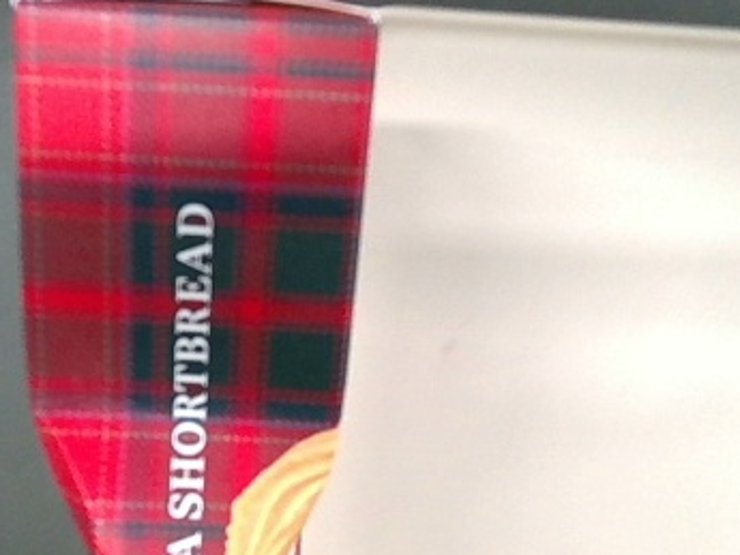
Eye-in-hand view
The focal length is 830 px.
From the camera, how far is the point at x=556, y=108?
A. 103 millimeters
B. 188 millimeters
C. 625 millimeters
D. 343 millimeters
D. 343 millimeters
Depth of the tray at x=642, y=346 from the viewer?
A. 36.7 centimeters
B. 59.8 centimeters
A. 36.7 centimeters
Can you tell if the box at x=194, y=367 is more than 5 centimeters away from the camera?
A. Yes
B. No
A. Yes
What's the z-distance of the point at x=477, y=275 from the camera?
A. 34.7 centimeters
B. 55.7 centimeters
A. 34.7 centimeters
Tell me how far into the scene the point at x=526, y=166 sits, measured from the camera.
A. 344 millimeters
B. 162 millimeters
A. 344 millimeters
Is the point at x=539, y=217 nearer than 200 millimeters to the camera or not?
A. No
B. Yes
A. No
